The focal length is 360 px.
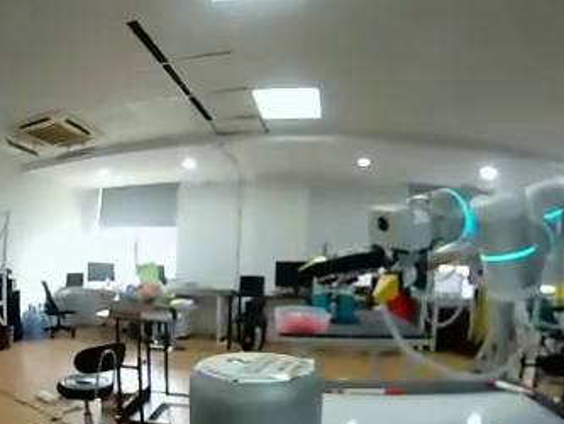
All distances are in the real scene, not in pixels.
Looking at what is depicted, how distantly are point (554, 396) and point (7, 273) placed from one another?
629.5 centimetres

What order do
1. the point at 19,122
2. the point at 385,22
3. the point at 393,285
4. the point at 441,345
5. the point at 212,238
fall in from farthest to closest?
1. the point at 212,238
2. the point at 441,345
3. the point at 19,122
4. the point at 385,22
5. the point at 393,285

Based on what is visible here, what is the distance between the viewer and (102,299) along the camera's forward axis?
15.574ft

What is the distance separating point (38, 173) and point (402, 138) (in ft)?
16.694

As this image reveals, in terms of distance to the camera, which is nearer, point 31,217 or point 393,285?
point 393,285

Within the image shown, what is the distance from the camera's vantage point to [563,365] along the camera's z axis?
1.706 m

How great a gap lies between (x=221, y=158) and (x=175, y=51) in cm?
224.4

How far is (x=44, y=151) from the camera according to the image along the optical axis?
162.22 inches

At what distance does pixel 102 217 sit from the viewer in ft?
16.855

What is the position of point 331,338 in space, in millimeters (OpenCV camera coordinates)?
(211, 530, 1441)

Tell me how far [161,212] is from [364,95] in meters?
3.338

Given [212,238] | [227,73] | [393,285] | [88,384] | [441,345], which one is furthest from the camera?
[212,238]

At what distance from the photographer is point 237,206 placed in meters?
5.045

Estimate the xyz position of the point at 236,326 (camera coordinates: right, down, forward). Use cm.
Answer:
(-64.3, 158.3, 479.2)

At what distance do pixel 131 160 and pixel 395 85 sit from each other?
3433 millimetres

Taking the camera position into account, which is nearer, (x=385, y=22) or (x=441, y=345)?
(x=385, y=22)

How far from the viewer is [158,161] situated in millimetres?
4682

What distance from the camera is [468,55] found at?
7.498 ft

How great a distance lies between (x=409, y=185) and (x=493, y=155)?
4.556ft

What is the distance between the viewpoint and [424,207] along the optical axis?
553 mm

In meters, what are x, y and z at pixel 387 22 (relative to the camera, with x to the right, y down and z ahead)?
(0.690, -1.311, 2.123)

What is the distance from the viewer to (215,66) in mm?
2760

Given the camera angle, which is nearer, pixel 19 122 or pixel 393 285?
pixel 393 285
